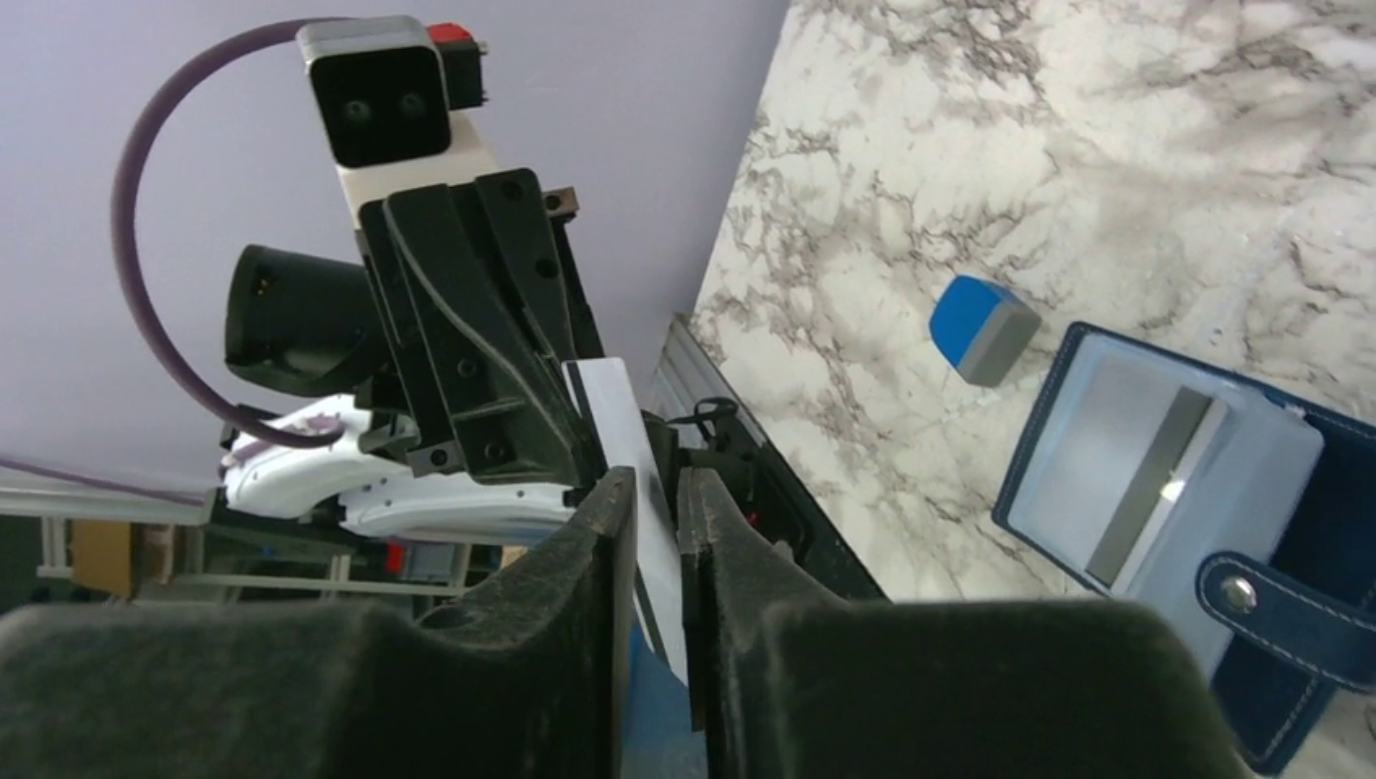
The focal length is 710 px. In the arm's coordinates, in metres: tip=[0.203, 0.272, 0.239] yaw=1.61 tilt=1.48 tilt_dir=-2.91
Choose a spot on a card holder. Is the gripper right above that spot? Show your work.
Card holder: pixel (1287, 599)
Going straight down, the gripper lands at: (1207, 557)
Offset right in the image ≈ 0.021 m
Offset up in the image ≈ -0.017 m
Image right, in the arm's axes = (cos(yaw), sin(yaw)) = (cos(1.61), sin(1.61)) = (-0.039, 0.999)
Image up, in the arm's axes = (-sin(yaw), cos(yaw)) = (-0.999, -0.039)
Move = offset right · image right + offset up · image up = 0.021 · (-0.039, 0.999) + (-0.017) · (-0.999, -0.039) = (0.016, 0.022) m
New position = tip + move = (0.203, 0.272) + (0.016, 0.022) = (0.219, 0.294) m
Length of the move = √(0.016² + 0.022²) = 0.027 m
Lined up (within 0.02 m)? 0.027 ≥ 0.02, so no
